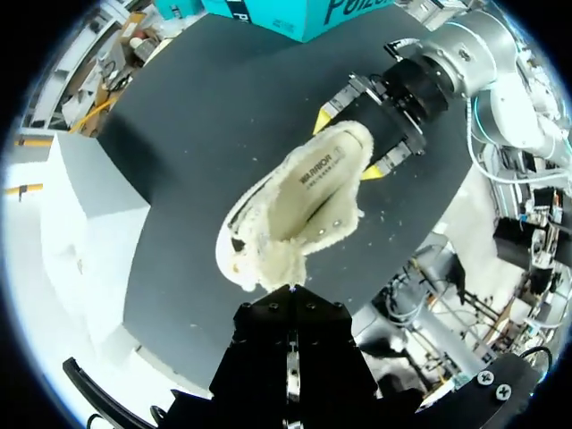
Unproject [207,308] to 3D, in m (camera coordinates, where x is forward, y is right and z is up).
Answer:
(0.285, -0.148, -0.158)

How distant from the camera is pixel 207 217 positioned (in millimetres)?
262

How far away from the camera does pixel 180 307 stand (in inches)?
11.10

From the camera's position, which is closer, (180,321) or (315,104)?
(315,104)

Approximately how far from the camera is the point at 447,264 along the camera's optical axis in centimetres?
76.1

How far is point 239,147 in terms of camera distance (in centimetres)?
25.0

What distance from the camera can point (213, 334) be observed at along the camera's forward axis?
294 millimetres

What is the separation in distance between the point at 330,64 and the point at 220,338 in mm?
534

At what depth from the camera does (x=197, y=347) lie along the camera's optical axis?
29.9 centimetres

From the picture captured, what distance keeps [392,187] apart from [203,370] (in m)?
0.568

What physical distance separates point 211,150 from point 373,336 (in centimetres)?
105.7

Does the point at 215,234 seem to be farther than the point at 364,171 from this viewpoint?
Yes

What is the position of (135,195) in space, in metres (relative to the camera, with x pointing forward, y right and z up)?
(0.239, -0.266, 0.042)

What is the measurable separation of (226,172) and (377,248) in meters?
0.261

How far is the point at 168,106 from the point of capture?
0.751 ft

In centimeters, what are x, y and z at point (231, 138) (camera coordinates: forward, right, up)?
(24.7, -8.6, 11.7)

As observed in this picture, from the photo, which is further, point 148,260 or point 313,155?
point 148,260

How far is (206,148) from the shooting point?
0.810 ft

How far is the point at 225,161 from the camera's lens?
252 millimetres

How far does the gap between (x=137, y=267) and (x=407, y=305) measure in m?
1.131

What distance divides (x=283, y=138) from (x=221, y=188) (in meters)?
0.114
